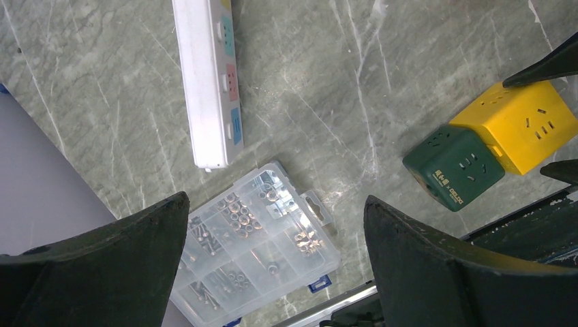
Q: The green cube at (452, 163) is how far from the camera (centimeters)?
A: Maybe 25.6 centimeters.
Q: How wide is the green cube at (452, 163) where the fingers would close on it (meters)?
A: I'd say 0.062 meters.
